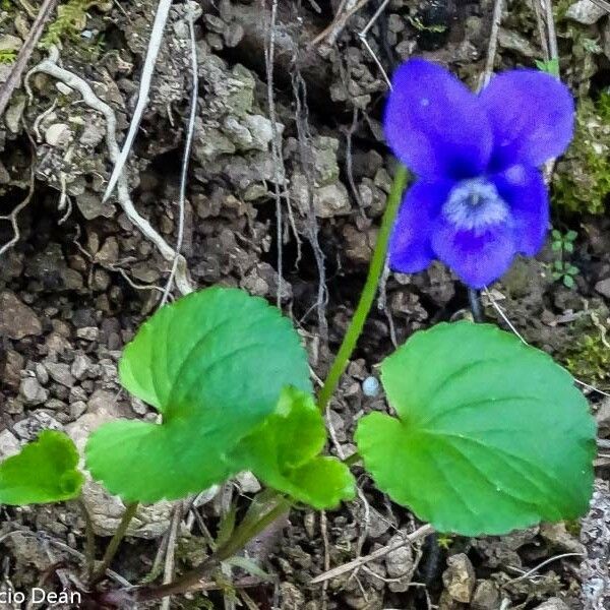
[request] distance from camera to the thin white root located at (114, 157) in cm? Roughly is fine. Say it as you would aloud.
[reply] seventeen centimetres
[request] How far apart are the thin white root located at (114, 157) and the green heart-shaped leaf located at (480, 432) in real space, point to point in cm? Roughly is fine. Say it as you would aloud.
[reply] six centimetres
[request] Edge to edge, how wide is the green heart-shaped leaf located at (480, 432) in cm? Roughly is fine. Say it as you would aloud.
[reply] two centimetres
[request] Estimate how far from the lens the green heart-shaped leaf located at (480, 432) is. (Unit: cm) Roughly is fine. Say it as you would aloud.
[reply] fifteen centimetres
